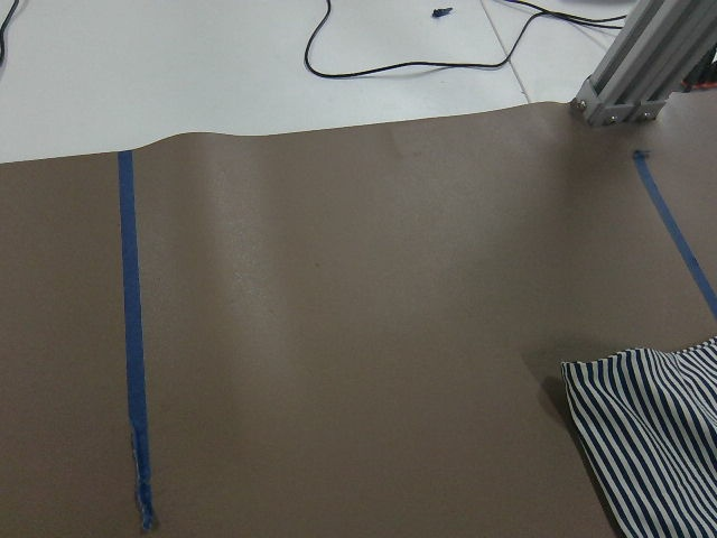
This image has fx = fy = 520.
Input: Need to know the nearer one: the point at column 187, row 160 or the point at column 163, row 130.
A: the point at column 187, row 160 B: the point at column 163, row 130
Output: A
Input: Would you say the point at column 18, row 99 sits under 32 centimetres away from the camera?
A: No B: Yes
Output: A
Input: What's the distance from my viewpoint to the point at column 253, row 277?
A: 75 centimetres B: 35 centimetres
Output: B
